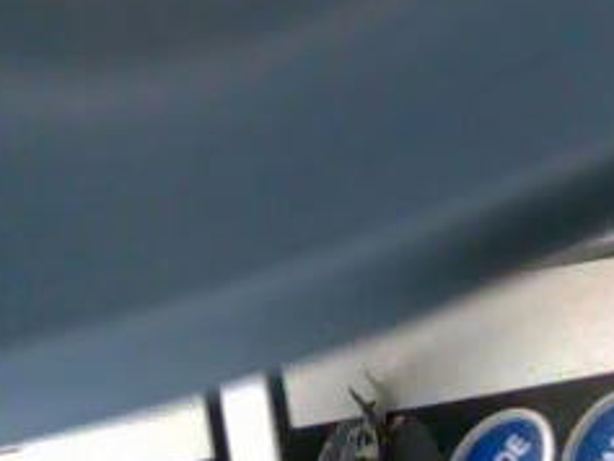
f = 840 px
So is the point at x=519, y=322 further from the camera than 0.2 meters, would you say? nope
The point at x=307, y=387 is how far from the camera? approx. 0.101 meters
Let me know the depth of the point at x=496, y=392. approx. 0.100 meters
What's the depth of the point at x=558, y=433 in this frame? approx. 0.099 meters
